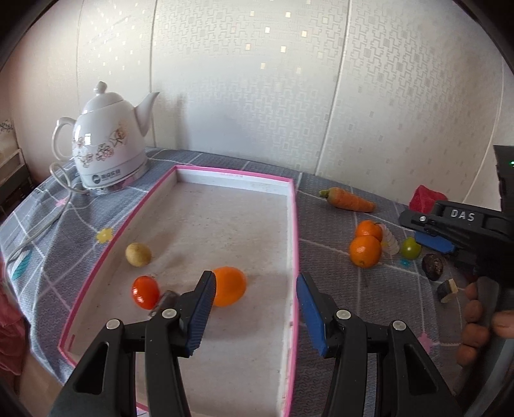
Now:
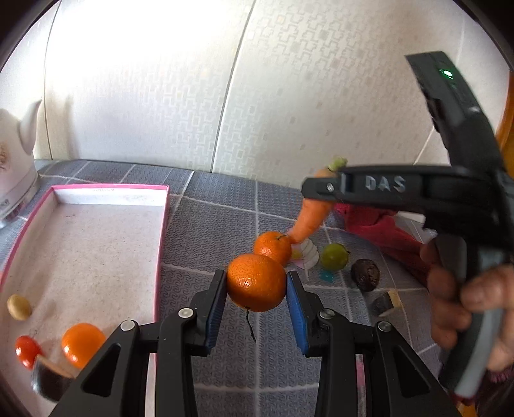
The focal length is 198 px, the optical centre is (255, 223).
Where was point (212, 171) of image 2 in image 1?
[315, 174]
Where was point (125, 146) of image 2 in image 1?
[239, 144]
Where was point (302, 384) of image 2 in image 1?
hidden
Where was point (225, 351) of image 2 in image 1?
[336, 302]
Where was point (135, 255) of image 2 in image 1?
[266, 226]
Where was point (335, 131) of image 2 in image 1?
[412, 149]
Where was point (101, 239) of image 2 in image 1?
[232, 212]
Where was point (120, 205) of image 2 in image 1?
[246, 190]
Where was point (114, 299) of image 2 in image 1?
[249, 256]
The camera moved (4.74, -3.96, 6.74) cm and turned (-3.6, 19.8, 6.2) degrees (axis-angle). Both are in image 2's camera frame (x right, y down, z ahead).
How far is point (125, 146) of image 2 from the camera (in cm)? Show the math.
In image 1: (239, 144)
Lens distortion: too large to triangulate
Depth ~ 26.4 cm
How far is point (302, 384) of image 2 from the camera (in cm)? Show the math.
In image 1: hidden, so can't triangulate
Depth ~ 12.1 cm
